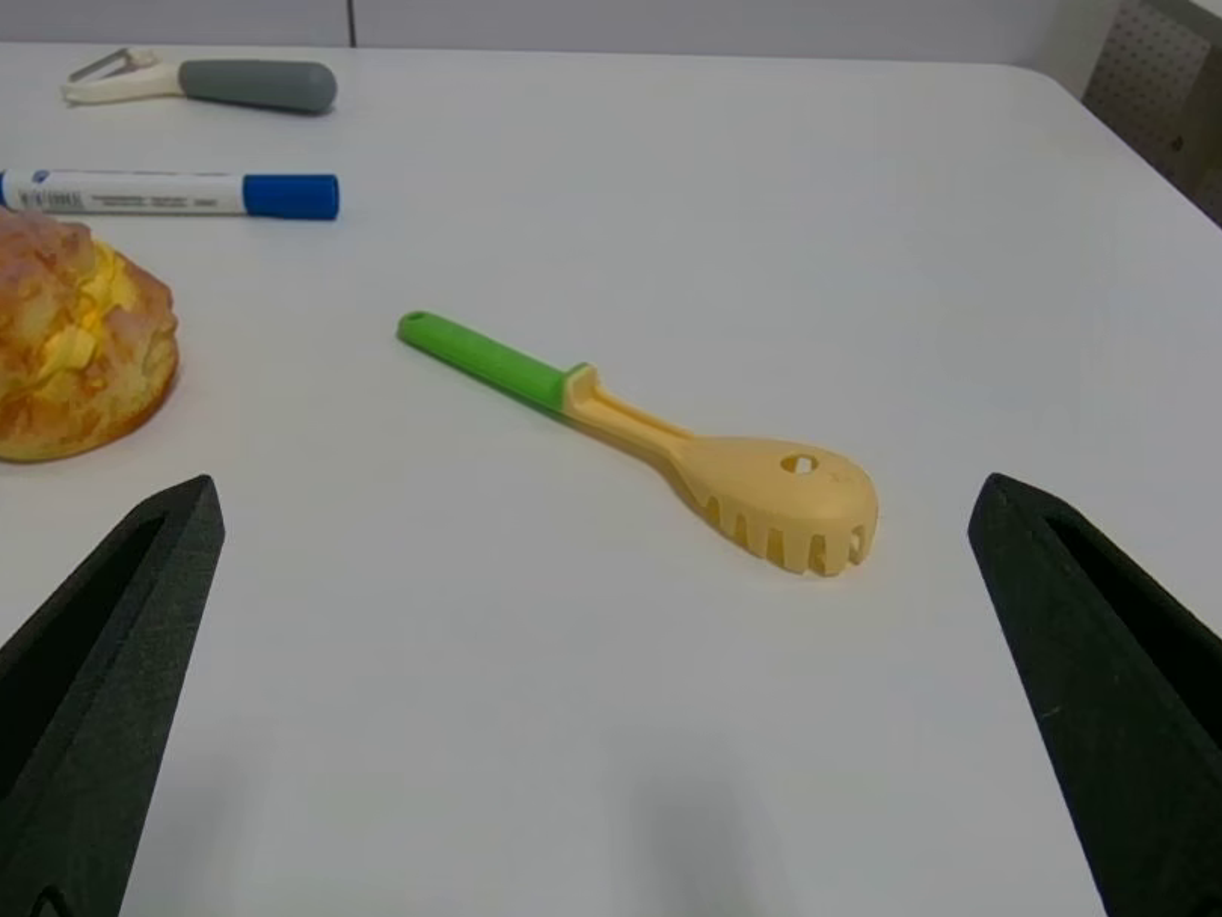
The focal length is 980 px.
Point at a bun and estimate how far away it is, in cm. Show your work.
Position in the image: (35, 314)
Endpoints: (10, 458), (61, 222)
Apparent size = sqrt((61 - 10)**2 + (458 - 222)**2) = 241 px
Real size ~ 7.0 cm
Distance = focal length * real size / apparent size = 980 * 7.0 / 241 = 28.5 cm
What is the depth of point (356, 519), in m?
0.28
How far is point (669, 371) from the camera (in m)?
0.33
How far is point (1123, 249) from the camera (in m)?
0.40
